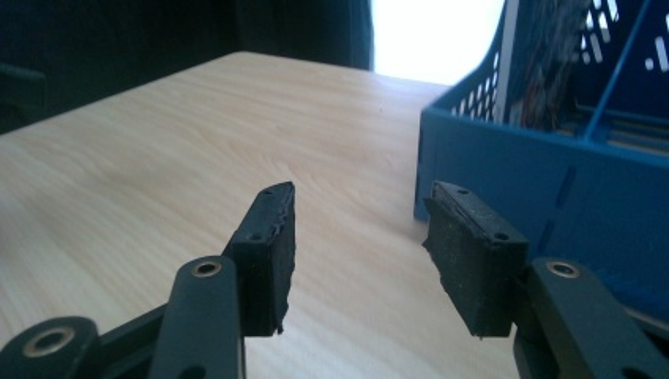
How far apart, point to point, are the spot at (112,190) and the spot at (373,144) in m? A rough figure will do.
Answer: 0.26 m
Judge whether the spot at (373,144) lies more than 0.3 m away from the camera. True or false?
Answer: true
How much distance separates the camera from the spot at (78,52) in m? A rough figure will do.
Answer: 1.06 m
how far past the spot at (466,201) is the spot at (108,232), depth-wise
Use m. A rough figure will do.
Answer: 0.19 m
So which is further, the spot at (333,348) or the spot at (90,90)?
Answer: the spot at (90,90)
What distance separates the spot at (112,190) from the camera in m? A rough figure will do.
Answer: 0.33 m
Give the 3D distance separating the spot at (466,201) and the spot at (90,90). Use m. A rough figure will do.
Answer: 1.36 m
